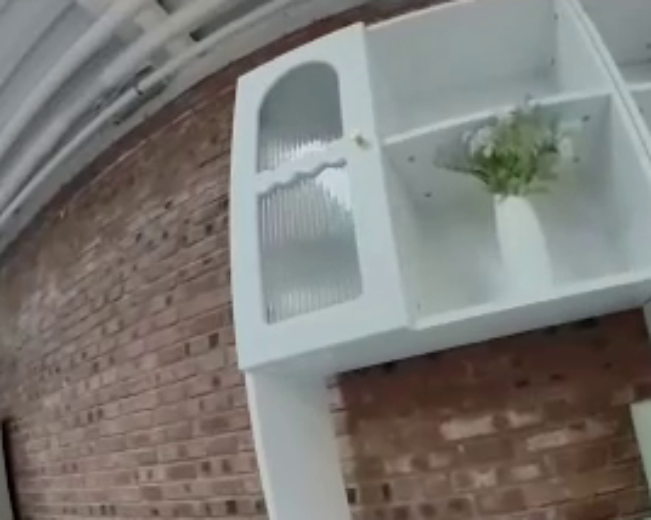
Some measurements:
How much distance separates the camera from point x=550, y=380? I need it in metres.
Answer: About 0.639 m
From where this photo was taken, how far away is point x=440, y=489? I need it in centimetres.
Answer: About 67.6 cm
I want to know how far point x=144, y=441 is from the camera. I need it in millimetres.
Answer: About 1195 mm
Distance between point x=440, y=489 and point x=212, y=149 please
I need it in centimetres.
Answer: About 134.8 cm
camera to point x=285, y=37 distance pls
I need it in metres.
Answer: About 1.502 m
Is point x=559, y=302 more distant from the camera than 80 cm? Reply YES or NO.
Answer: NO
